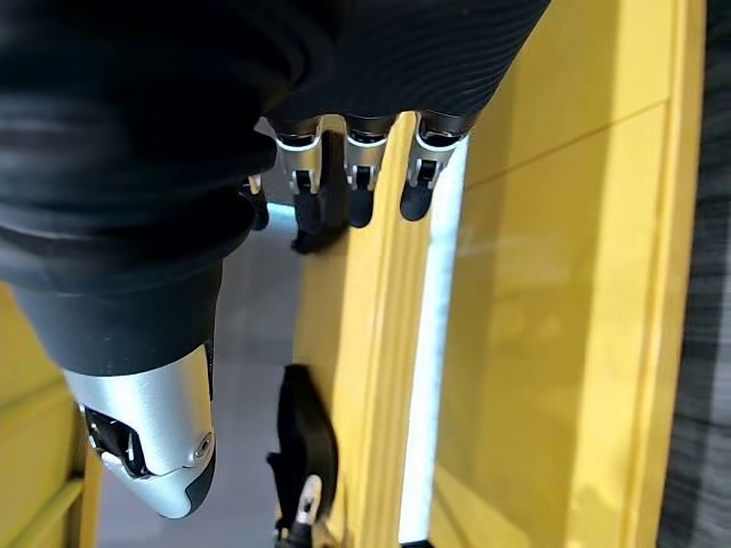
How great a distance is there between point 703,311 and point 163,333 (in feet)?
1.949

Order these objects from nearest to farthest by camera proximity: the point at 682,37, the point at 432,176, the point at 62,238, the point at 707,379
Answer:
the point at 62,238
the point at 432,176
the point at 682,37
the point at 707,379

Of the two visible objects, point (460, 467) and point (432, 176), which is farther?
point (460, 467)

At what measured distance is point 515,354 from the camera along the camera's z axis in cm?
52.6

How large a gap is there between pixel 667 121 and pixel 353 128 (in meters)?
0.389

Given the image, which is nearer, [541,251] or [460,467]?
[541,251]

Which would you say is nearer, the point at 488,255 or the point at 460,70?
the point at 460,70

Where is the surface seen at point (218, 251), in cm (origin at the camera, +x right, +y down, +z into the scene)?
(-2.2, -0.7, 6.2)

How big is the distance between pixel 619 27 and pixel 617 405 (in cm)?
41.2

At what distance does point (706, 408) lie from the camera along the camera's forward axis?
431mm

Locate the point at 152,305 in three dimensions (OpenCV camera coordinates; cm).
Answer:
(-3.3, 0.2, 6.2)

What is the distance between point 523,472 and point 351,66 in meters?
0.577

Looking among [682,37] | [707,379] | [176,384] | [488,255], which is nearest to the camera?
[176,384]

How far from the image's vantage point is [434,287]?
0.675m

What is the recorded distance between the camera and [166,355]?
7.0cm

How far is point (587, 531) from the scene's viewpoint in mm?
414

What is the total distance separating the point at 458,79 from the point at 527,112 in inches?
20.89

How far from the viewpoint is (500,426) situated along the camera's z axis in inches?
21.68

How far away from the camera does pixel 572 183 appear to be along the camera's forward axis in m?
0.446

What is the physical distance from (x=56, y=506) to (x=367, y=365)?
55.9cm

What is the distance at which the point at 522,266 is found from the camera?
519 millimetres

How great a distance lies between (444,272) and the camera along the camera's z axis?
2.220 ft

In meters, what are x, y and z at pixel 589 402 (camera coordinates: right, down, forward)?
(0.278, 0.128, 0.417)
